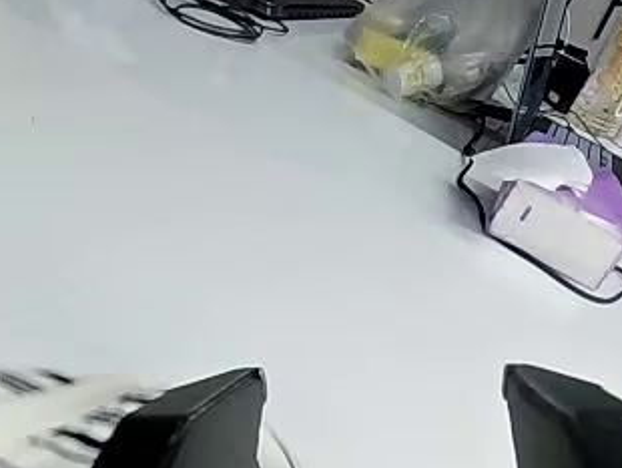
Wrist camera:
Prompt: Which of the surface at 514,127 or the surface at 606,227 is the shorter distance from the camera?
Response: Closer: the surface at 606,227

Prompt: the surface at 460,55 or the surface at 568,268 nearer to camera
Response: The surface at 568,268 is in front.

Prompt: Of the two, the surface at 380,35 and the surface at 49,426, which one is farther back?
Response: That would be the surface at 380,35.

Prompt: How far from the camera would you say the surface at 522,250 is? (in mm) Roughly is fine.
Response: Approximately 507 mm.

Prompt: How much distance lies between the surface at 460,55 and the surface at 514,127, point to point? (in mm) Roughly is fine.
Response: Around 118 mm.

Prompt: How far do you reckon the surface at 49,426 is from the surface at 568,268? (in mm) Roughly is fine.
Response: roughly 400 mm

